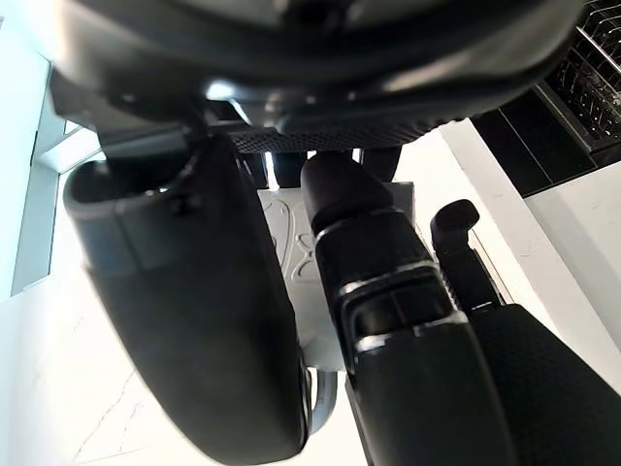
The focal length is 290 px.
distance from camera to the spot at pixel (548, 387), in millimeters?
approximately 52 millimeters
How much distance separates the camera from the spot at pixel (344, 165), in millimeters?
approximately 83 millimeters
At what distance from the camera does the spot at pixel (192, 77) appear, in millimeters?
approximately 45 millimeters
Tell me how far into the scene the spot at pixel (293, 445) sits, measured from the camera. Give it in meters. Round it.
approximately 0.07 meters
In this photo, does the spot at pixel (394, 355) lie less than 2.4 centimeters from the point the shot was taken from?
no
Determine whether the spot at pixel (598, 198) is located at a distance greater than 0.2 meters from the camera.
yes
